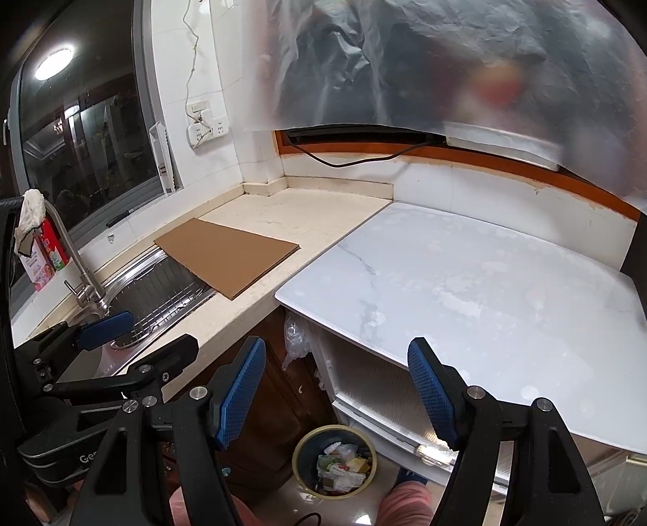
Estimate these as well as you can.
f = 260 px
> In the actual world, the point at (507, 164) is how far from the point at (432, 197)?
22.8 centimetres
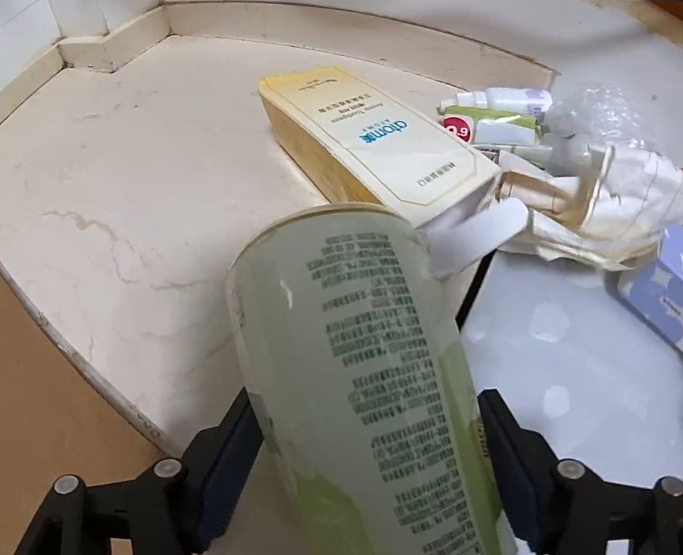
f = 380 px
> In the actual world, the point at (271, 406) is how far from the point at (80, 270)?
16.1 centimetres
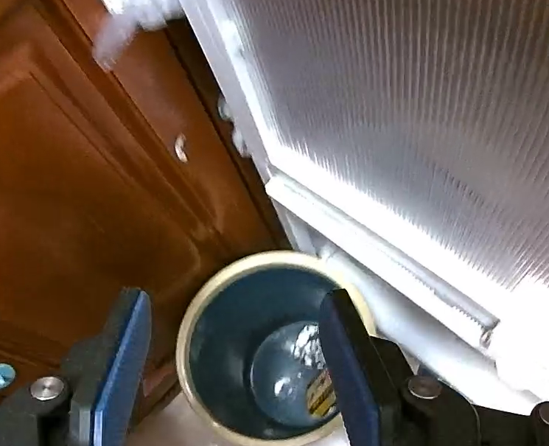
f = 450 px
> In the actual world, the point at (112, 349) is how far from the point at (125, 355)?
0.4 centimetres
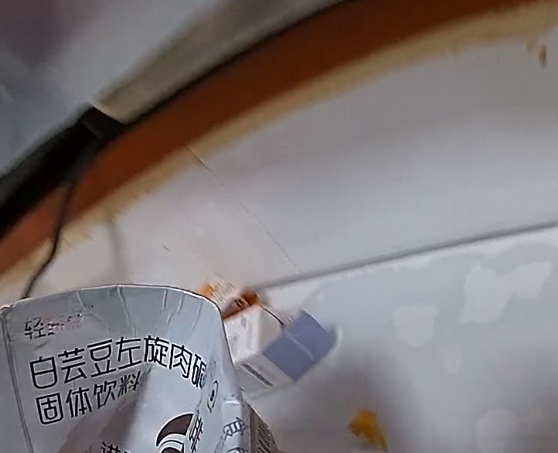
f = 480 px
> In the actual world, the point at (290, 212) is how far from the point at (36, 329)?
18.6 centimetres
